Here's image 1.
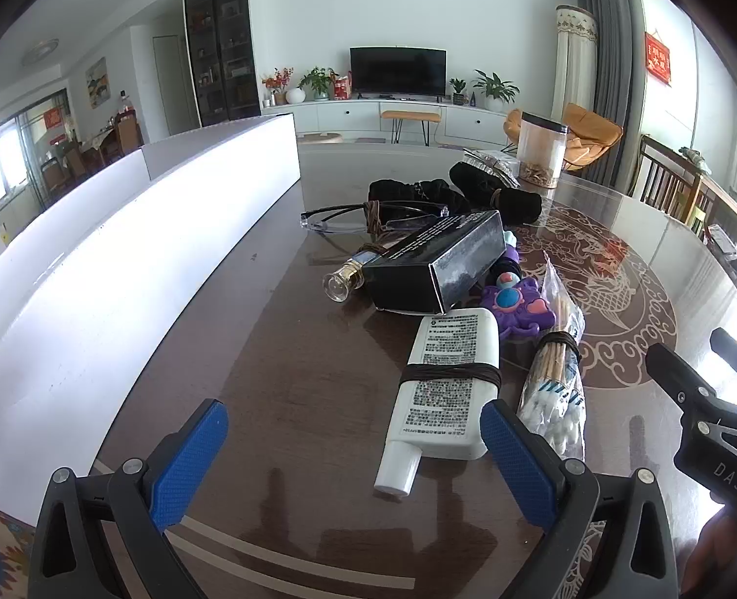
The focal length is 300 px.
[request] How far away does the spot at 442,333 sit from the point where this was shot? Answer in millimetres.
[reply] 162 millimetres.
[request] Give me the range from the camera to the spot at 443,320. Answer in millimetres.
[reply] 171 millimetres.
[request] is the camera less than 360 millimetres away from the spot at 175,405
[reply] Yep.
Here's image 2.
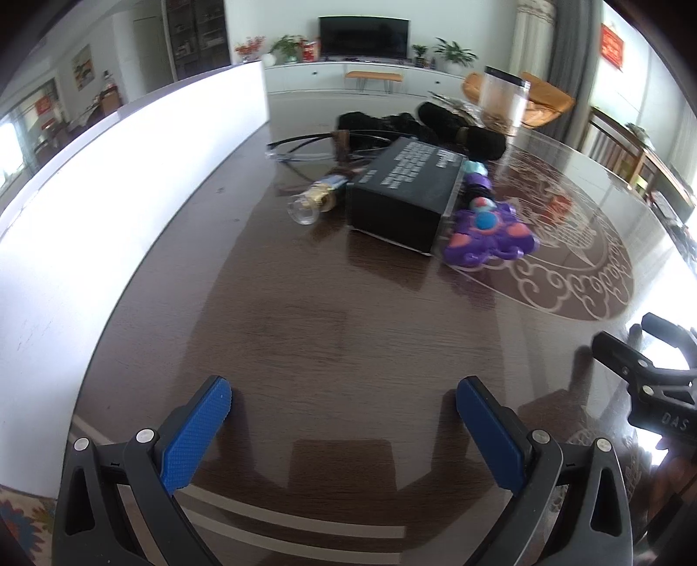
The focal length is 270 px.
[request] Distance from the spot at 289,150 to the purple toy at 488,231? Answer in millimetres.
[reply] 223 millimetres.
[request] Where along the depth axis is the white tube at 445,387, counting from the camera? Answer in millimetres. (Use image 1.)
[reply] 136 millimetres.
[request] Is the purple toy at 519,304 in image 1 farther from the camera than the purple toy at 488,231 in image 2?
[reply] Yep.
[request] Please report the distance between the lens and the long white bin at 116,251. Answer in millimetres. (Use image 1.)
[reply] 144 millimetres.
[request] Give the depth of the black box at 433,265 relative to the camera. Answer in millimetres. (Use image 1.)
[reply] 165 millimetres.
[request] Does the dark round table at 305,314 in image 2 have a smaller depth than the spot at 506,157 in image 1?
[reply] Yep.
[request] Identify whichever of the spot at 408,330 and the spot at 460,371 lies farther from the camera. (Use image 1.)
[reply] The spot at 408,330.
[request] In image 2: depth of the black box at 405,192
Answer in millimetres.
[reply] 145 millimetres.
